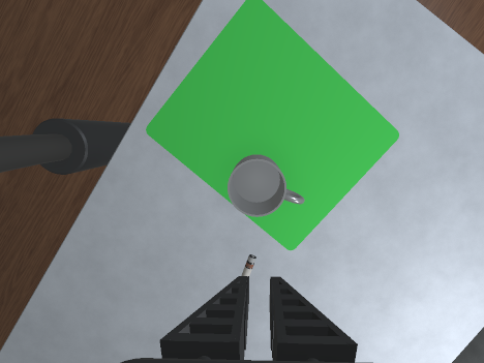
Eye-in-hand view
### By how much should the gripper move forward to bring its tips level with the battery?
0.31m

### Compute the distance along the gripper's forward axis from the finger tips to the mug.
0.34m

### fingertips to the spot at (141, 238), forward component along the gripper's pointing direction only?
0.33m

